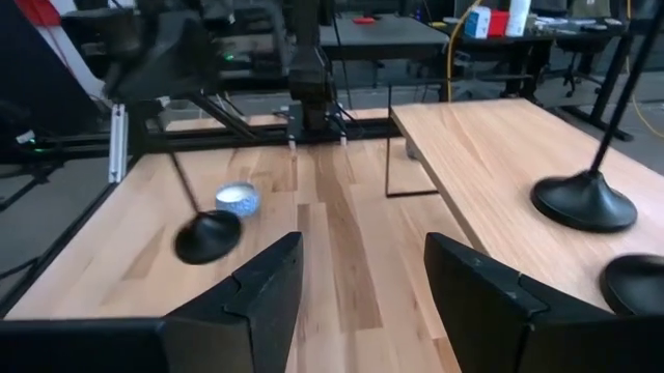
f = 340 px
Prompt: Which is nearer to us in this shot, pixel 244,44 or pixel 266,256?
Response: Pixel 266,256

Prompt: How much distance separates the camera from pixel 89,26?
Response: Around 0.266 m

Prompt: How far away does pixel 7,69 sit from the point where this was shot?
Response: Around 2.104 m

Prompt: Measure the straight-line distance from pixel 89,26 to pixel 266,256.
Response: Around 0.295 m

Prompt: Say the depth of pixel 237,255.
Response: Around 0.438 m

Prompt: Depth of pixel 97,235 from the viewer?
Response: Around 0.475 m

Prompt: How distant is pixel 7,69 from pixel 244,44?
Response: Around 2.791 m

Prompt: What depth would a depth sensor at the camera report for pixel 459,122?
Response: Around 0.414 m

